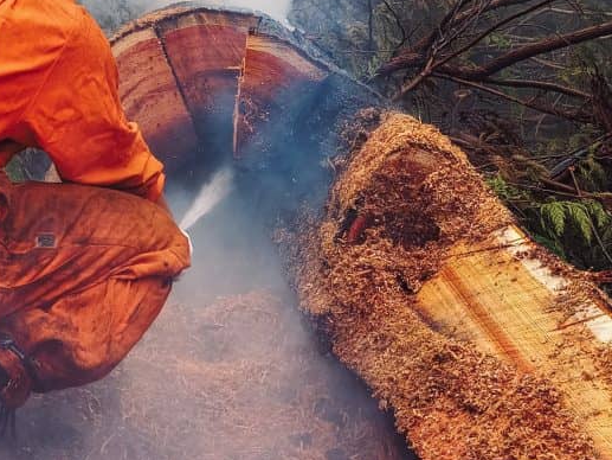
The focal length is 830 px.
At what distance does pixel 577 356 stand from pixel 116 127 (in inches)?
55.0

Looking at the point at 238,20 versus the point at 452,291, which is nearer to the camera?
the point at 452,291

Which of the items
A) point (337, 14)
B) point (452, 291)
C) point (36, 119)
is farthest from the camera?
point (337, 14)

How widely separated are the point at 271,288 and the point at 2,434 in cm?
133

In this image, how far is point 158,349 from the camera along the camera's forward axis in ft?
10.9

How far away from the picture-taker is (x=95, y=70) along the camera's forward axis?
217cm

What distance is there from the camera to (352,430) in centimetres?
283

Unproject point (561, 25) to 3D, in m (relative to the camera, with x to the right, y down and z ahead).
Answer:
(2.48, -2.00, 8.36)

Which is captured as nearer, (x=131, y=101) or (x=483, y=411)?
(x=483, y=411)

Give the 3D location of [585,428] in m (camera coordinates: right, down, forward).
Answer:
(0.69, 0.49, 2.18)

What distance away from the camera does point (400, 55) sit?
4252 mm

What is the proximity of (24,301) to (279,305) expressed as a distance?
4.19 ft

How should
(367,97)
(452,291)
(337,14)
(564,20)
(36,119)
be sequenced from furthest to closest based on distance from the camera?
(564,20), (337,14), (367,97), (452,291), (36,119)

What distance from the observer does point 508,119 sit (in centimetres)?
457

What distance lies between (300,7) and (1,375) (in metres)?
4.27

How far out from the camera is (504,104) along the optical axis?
7.19 metres

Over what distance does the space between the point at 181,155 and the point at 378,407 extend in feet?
5.14

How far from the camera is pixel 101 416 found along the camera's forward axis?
2918mm

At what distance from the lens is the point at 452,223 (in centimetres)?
271

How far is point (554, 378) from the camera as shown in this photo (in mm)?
2301

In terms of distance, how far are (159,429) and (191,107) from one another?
1.38 metres

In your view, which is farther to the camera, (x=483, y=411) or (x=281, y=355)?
(x=281, y=355)

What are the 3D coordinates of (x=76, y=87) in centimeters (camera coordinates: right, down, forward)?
(-61, -38, 215)
